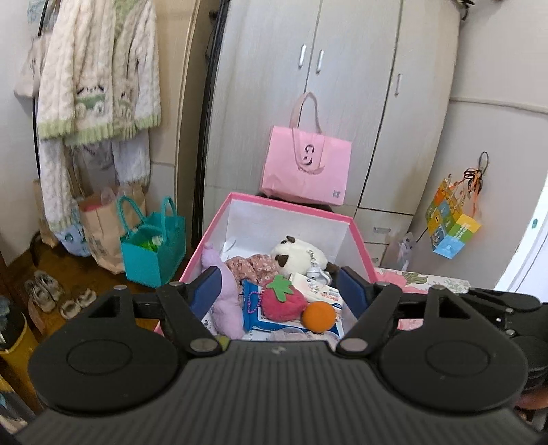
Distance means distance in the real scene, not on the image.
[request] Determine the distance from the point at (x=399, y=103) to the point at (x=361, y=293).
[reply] Around 1.098 metres.
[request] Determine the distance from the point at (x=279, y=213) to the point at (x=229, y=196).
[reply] Around 0.082 metres.
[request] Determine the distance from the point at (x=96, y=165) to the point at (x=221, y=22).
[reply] Around 0.933 metres.
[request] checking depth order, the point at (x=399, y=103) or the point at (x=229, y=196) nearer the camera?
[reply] The point at (x=229, y=196).
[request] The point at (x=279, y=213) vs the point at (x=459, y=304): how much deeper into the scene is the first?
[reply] Around 0.338 metres.
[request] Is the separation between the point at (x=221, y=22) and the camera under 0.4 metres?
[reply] No.
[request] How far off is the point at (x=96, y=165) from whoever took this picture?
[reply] Around 1.083 metres.
